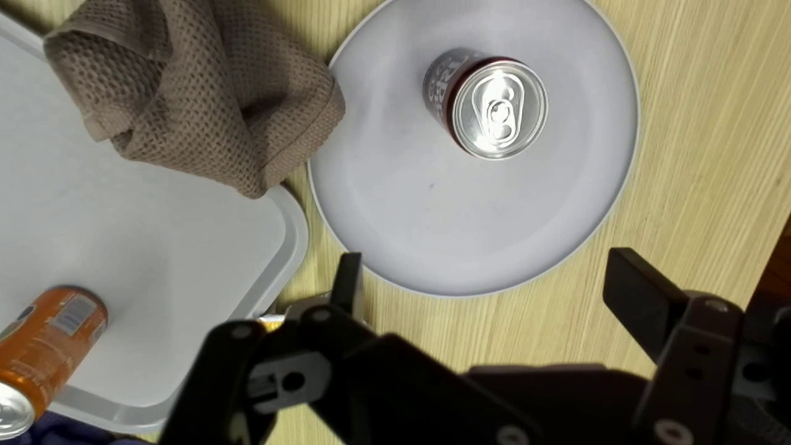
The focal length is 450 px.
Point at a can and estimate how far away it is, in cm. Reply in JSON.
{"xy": [484, 93], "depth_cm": 24.4}
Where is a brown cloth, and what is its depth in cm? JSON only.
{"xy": [212, 101], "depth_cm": 24.9}
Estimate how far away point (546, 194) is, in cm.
38.9
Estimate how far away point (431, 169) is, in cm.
36.9
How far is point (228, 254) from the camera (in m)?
0.380
